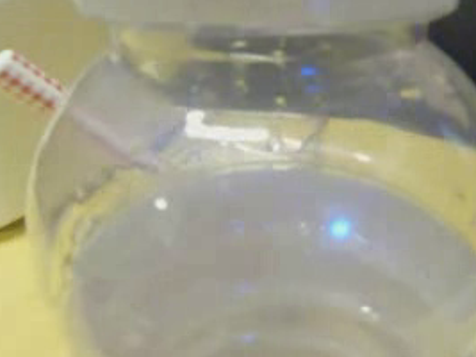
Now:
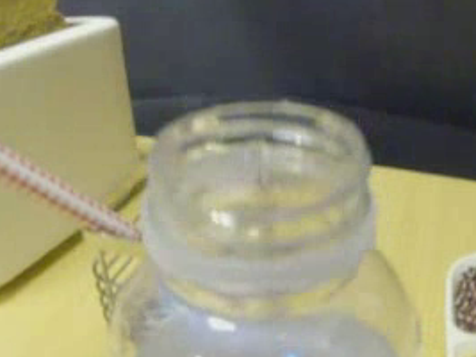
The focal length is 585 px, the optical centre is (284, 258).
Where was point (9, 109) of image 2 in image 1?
[40, 33]
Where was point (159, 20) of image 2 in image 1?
out of view
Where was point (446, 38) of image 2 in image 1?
out of view
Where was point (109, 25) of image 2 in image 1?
out of view
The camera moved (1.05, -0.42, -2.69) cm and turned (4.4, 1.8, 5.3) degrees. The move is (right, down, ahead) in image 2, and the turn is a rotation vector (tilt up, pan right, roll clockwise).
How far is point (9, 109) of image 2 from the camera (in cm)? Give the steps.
In image 1: (40, 33)
Lens distortion: too large to triangulate
Depth by eye ~ 32.3 cm
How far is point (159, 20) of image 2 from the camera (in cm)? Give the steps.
In image 1: out of view, so can't triangulate
Depth by eye ~ 67.1 cm
